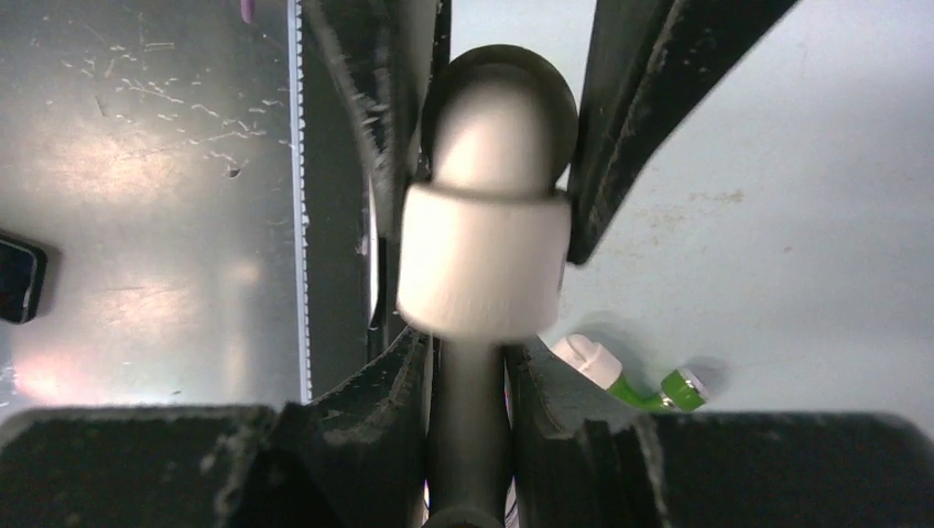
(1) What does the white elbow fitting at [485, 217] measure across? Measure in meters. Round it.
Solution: 0.03
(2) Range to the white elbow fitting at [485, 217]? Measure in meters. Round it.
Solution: 0.09
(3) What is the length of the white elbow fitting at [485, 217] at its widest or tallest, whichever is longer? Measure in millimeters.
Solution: 59
